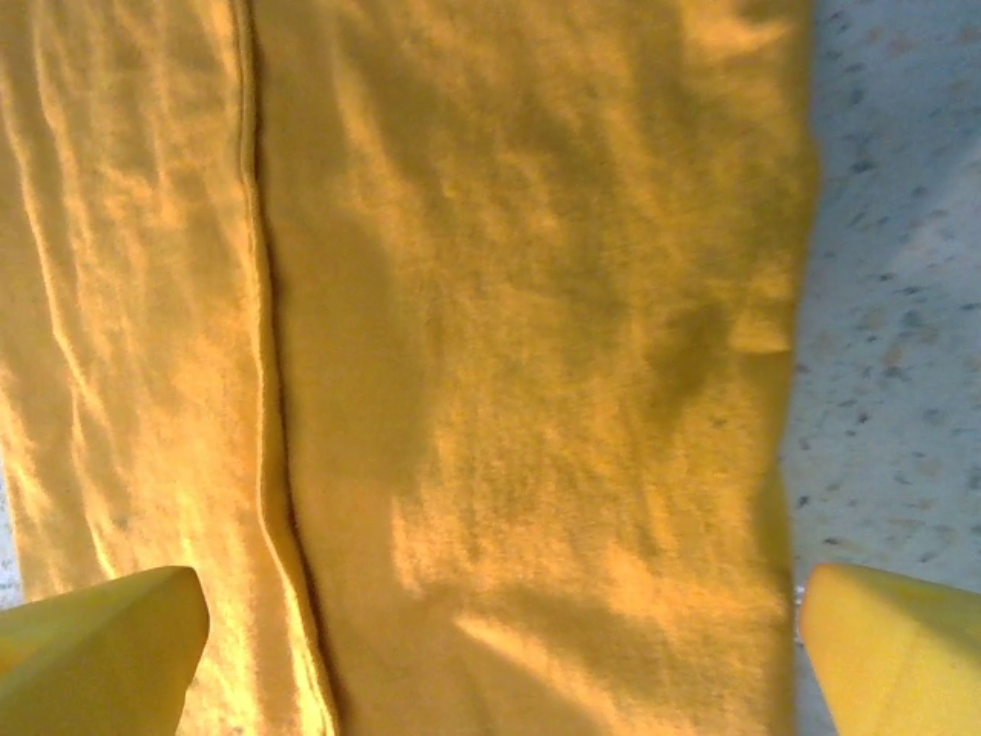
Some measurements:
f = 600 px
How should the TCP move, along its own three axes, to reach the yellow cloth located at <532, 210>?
right by 6mm, up by 49mm, forward by 52mm
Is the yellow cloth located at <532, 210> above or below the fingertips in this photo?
above
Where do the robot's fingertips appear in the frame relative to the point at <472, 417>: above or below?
below
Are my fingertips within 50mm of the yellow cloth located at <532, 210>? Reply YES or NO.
NO
